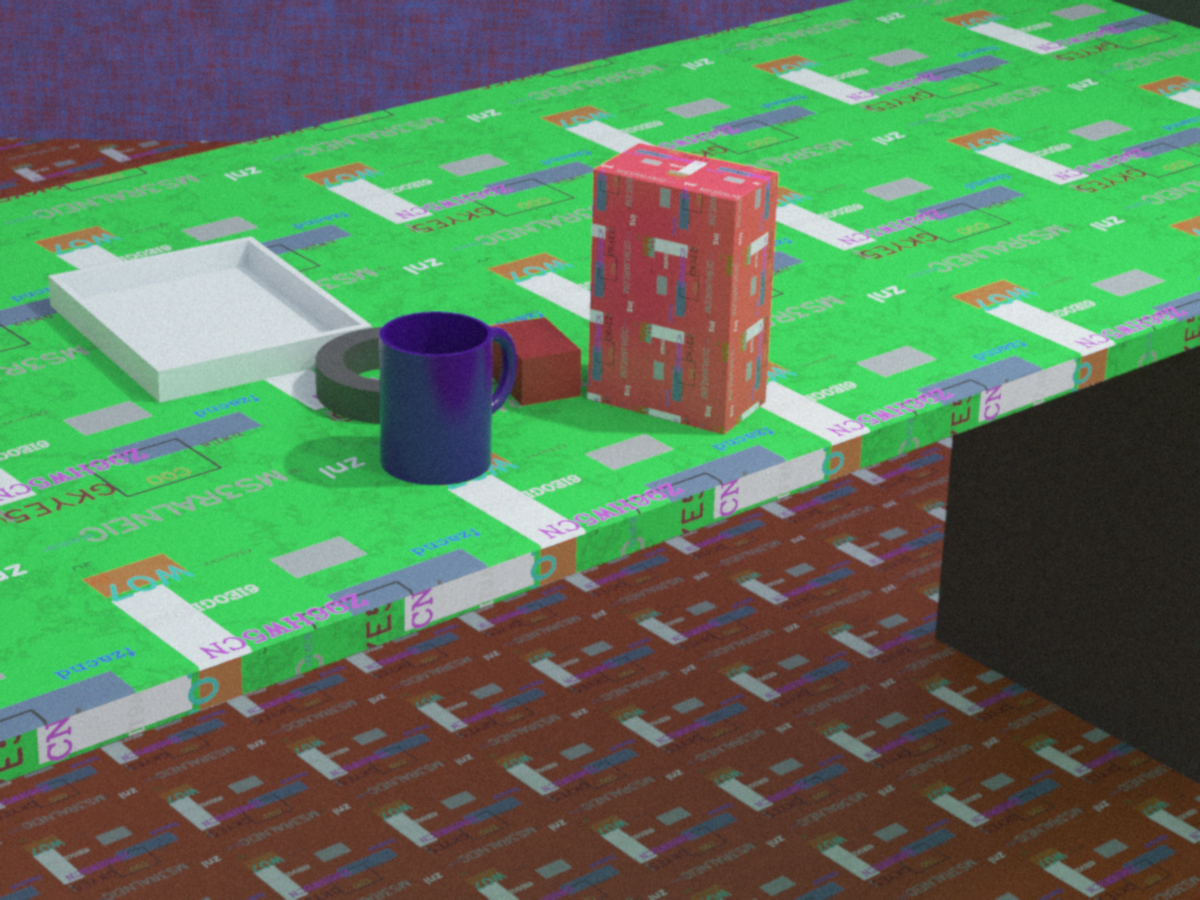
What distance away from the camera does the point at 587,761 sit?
10.061 feet

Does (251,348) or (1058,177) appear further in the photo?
(1058,177)

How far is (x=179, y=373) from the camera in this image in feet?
6.431

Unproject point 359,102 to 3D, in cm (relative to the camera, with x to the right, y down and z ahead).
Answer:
(-39.8, -57.4, 475.9)

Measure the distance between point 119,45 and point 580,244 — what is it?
2630 mm

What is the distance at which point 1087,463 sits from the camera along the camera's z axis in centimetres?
306.2

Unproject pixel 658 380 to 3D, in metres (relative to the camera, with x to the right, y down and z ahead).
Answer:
(0.040, -0.047, 1.946)

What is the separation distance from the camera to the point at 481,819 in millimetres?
2960

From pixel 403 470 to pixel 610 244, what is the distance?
0.696 feet

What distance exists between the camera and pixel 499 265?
2.199 metres

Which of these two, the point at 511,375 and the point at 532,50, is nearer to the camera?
the point at 511,375

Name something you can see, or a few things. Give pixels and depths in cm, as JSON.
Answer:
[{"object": "block", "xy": [541, 362], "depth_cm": 196.2}, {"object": "tray", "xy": [202, 316], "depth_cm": 208.8}]

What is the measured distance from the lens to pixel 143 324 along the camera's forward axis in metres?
2.072

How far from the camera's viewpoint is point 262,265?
84.92 inches

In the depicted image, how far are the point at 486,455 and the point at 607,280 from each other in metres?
0.156

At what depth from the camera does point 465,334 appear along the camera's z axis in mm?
1881

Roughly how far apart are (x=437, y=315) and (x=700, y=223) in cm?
18.2

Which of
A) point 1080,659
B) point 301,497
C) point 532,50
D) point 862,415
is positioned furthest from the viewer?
point 532,50
